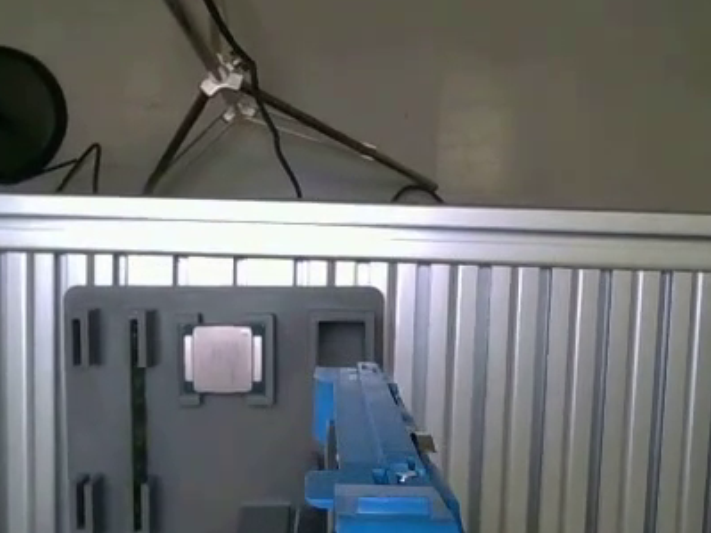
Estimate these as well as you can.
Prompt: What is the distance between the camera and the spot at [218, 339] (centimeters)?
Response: The camera is 43.7 cm from the spot at [218, 339].

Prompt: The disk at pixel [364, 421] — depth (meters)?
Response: It's 0.177 m away.

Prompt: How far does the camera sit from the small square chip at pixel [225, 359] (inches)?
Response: 17.2 in, roughly.

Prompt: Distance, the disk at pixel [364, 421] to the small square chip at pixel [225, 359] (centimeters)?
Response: About 27.3 cm.

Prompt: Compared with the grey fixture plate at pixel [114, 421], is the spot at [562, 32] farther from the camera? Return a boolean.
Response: true

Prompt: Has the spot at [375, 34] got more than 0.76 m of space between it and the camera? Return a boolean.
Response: true

